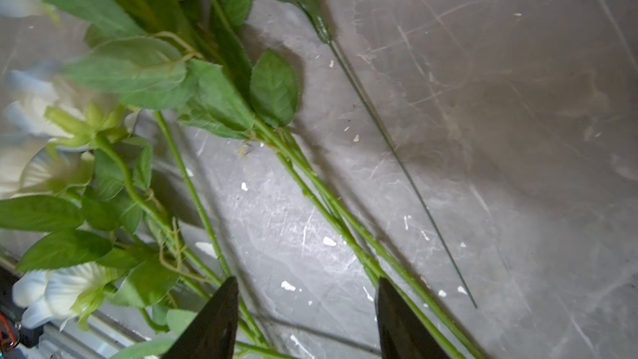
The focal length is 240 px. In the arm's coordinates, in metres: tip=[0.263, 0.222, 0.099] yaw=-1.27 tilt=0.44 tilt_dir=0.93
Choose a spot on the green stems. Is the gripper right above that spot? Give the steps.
Green stems: at (338, 211)
Spot straight below the gripper: (333, 217)
Offset right in the picture ≈ 0.003 m
Offset up in the picture ≈ 0.002 m
Picture right, in the arm's axes = (cos(yaw), sin(yaw)) = (cos(-1.27), sin(-1.27)) = (0.296, -0.955)
Picture up, in the arm's axes = (-sin(yaw), cos(yaw)) = (0.955, 0.296)
Move = offset right × picture right + offset up × picture up = 0.003 × (0.296, -0.955) + 0.002 × (0.955, 0.296) = (0.003, -0.002) m
Goal = tip + move = (0.263, 0.222) + (0.003, -0.002) = (0.266, 0.220) m
Length of the move = √(0.003² + (-0.002)²) = 0.004 m
Lined up (within 0.02 m)? 0.004 < 0.02, so yes
